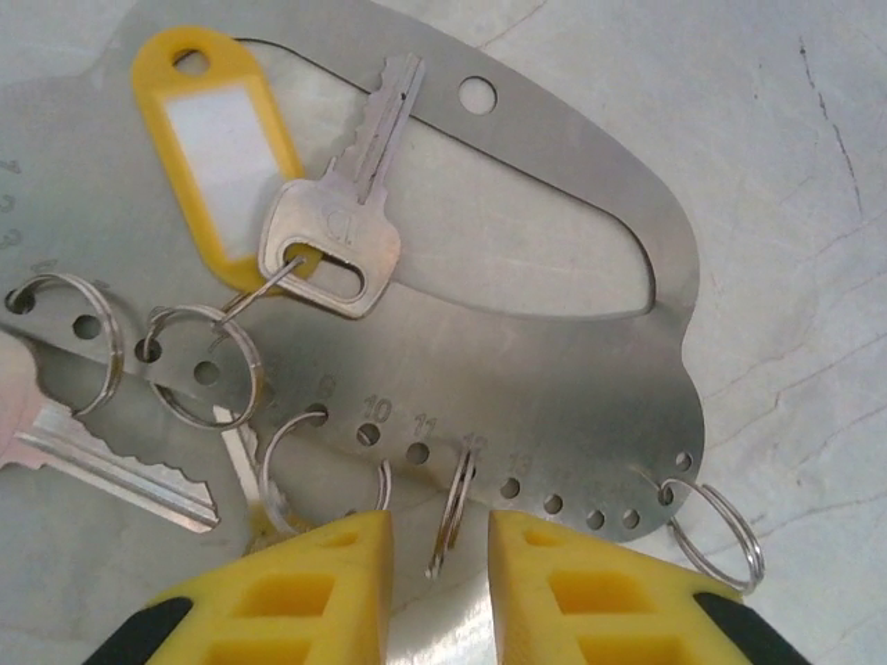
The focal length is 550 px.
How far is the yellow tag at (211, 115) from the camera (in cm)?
9.4
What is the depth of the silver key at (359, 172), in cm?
11.0
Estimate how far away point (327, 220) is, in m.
0.101
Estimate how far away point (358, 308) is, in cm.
10.3
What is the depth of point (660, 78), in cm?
12.2
